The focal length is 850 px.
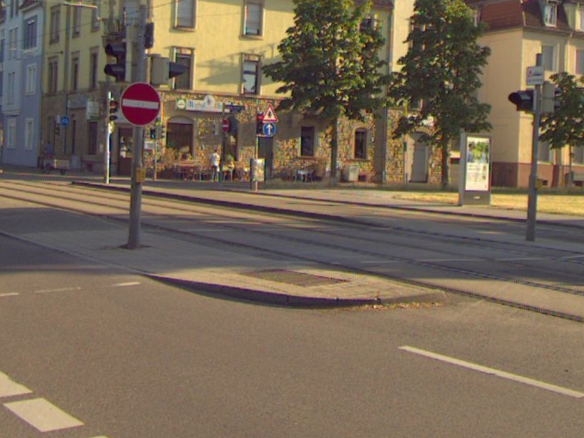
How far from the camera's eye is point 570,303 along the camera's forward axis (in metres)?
8.61

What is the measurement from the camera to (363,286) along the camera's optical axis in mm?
8357

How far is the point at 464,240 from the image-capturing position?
14.6 metres

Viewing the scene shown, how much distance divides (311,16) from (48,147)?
60.1ft

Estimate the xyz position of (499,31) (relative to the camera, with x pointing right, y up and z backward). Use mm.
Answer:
(15350, 13543, -64632)

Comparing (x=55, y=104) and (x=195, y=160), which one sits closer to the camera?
(x=195, y=160)

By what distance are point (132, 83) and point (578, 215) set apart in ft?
49.3

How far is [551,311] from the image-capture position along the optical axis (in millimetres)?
8113

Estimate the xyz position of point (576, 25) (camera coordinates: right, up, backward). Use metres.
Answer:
(21.50, 14.28, -66.30)

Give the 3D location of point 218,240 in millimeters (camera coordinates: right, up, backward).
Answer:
(-1070, -289, -12170)

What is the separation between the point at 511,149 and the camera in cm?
6390

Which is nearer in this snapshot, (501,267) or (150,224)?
(501,267)

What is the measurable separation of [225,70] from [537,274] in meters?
42.0

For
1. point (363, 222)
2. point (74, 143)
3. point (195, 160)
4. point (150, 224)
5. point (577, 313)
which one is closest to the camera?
point (577, 313)

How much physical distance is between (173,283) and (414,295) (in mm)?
2355

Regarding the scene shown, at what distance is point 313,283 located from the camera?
8.42m

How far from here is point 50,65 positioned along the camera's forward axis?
56.4 m

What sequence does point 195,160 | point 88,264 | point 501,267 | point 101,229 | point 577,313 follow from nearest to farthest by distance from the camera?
point 577,313, point 88,264, point 501,267, point 101,229, point 195,160

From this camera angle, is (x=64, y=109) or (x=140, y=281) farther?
(x=64, y=109)

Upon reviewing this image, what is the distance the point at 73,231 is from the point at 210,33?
39322 mm

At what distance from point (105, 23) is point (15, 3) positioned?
1830cm

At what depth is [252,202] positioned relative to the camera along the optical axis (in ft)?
70.7

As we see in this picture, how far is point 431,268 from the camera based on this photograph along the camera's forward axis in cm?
1049
